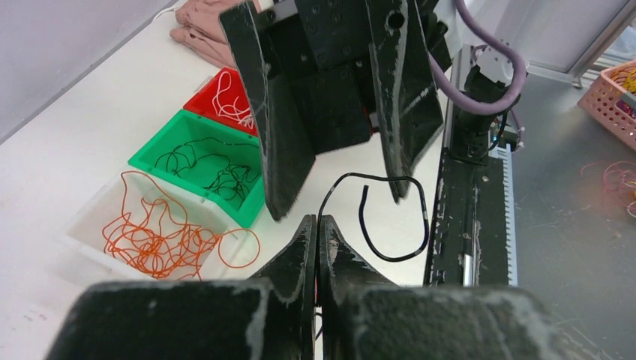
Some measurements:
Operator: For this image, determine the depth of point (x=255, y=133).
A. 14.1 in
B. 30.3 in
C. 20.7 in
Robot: C. 20.7 in
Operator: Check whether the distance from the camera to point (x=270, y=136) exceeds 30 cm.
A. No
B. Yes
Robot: A. No
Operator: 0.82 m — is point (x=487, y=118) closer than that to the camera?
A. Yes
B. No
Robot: A. Yes
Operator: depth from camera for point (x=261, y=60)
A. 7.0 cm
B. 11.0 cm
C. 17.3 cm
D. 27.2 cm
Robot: C. 17.3 cm
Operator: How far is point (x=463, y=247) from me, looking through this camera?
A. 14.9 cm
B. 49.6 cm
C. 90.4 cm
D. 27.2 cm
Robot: B. 49.6 cm
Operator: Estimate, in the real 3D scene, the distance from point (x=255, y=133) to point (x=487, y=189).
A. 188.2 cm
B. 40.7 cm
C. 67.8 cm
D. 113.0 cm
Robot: B. 40.7 cm
